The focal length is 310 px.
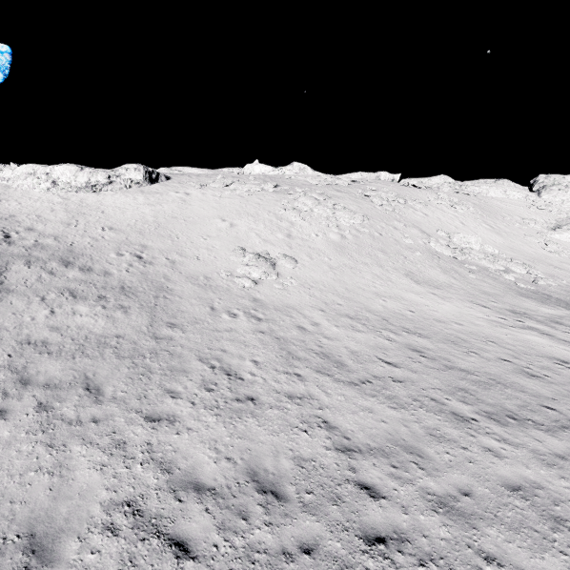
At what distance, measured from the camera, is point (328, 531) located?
6175 millimetres

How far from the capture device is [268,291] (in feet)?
55.9

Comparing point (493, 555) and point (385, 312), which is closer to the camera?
point (493, 555)

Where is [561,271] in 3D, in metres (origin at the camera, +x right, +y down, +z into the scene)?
(26.32, -1.38, 29.45)

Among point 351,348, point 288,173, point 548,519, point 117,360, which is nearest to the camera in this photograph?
point 548,519

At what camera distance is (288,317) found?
14796 mm

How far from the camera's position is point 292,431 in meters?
8.47

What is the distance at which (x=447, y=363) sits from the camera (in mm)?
12858

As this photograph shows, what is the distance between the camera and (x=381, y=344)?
1372 cm

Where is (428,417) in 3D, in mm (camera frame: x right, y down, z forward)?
(4461, 4125, 9684)

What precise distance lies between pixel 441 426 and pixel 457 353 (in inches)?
213

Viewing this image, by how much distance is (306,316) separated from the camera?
1515cm

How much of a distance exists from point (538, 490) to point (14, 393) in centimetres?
1371

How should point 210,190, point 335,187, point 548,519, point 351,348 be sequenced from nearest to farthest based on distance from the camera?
1. point 548,519
2. point 351,348
3. point 210,190
4. point 335,187

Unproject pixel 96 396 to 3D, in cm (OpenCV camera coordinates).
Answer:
(-533, 312, 861)

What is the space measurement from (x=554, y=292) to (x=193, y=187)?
33.6m

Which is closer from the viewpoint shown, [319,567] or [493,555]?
[319,567]

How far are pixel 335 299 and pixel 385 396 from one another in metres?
7.59

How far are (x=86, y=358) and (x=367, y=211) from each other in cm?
2759

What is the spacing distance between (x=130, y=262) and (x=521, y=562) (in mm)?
18760

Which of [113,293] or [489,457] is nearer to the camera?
[489,457]

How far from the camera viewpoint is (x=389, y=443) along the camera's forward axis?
8545mm

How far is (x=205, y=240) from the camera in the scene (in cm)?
2165
